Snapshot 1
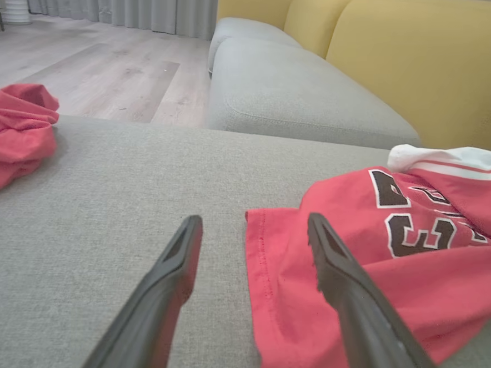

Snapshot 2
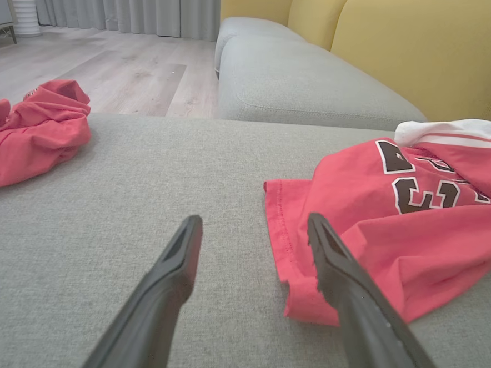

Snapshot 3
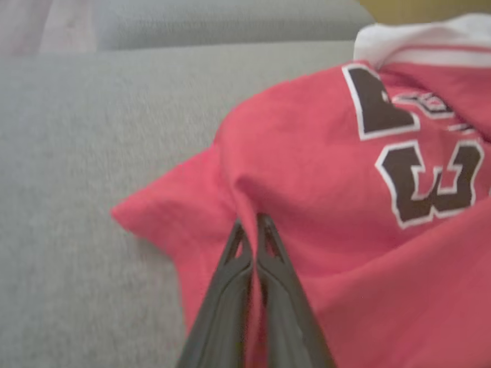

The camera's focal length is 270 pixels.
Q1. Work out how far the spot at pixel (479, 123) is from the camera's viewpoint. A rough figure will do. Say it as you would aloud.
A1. eighteen centimetres

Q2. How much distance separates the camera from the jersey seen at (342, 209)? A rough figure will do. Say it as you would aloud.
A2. eleven centimetres

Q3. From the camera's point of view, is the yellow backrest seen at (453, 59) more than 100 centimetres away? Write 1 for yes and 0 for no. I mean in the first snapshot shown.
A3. 0

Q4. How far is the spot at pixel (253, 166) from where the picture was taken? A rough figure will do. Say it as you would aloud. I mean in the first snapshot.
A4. thirty-three centimetres

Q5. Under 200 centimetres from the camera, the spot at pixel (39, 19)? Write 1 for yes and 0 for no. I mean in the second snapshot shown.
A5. 0

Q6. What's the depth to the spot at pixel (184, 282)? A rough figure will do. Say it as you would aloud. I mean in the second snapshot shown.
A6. eight centimetres

